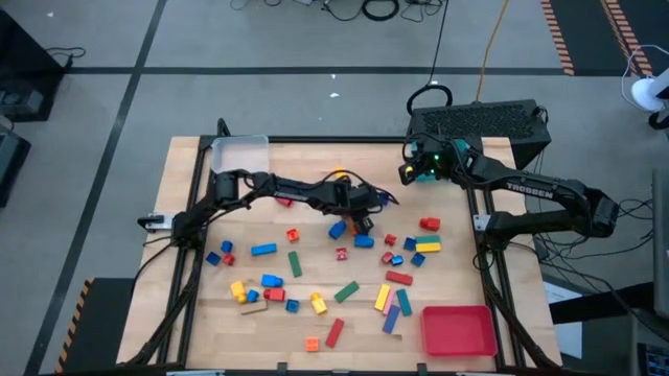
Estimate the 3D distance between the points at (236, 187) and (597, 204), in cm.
77.2
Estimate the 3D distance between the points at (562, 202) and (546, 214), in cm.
12.6
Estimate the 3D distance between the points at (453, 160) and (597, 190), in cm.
29.0
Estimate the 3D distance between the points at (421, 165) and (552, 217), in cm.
32.7
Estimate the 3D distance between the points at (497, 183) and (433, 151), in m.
0.156
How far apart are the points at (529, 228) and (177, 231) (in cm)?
91.5
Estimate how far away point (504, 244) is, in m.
0.934
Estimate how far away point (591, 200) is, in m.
0.705
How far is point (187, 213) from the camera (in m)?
0.892
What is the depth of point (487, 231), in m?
0.917
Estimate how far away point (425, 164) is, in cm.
88.7
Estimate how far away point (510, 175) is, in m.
0.734
